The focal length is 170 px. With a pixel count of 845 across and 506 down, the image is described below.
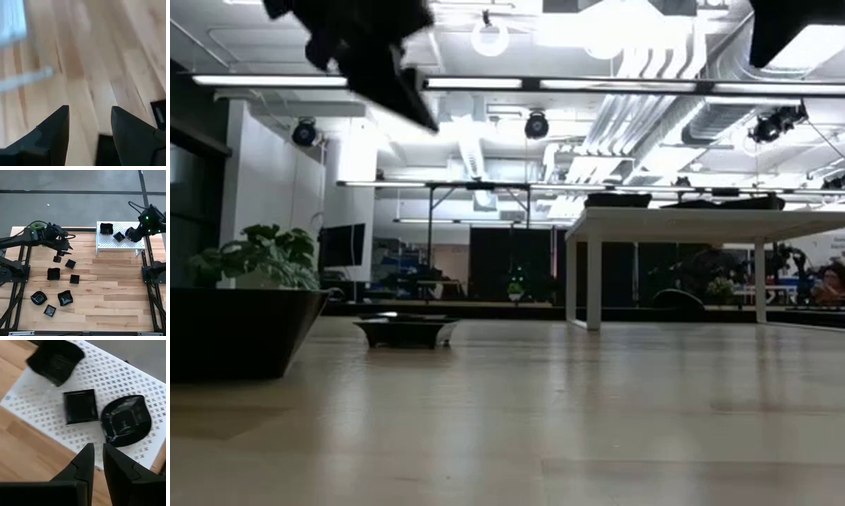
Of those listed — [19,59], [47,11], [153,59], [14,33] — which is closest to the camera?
[14,33]

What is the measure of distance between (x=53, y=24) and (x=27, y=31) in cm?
19.4

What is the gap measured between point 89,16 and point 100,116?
247 millimetres

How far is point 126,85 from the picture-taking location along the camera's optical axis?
339 millimetres

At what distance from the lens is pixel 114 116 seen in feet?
0.322

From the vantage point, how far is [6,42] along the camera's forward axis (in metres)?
0.258

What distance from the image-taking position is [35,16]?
1.511ft

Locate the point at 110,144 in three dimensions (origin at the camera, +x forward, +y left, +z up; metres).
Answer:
(0.299, -0.046, -0.106)

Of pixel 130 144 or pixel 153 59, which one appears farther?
pixel 153 59

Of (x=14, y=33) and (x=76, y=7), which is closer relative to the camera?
(x=14, y=33)

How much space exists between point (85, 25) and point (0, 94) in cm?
25.4

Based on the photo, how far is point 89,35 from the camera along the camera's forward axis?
403 millimetres

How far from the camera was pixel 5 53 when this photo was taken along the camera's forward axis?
0.430 m

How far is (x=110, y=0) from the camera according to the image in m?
0.433

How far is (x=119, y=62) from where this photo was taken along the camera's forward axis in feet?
1.183

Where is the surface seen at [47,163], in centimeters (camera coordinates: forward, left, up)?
(5.3, 1.1, -2.5)

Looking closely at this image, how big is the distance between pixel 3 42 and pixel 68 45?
17.1 cm

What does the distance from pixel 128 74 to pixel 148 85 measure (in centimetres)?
4.4

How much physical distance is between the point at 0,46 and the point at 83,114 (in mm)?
186

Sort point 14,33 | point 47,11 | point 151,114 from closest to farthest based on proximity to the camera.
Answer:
point 14,33, point 151,114, point 47,11

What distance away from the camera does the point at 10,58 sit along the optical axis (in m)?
0.421

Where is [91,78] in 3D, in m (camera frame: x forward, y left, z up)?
(0.358, -0.018, 0.009)

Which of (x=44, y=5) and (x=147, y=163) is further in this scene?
(x=44, y=5)
